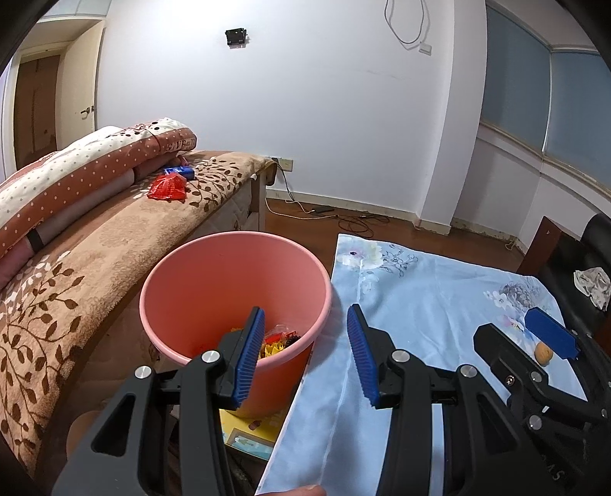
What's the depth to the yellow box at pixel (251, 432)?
approx. 11.4 inches
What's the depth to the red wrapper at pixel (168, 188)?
approx. 18.3 inches
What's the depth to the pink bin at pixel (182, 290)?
approx. 11.8 inches
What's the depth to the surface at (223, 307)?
approx. 14.6 inches
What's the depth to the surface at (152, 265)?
approx. 13.0 inches
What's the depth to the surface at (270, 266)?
approx. 13.9 inches
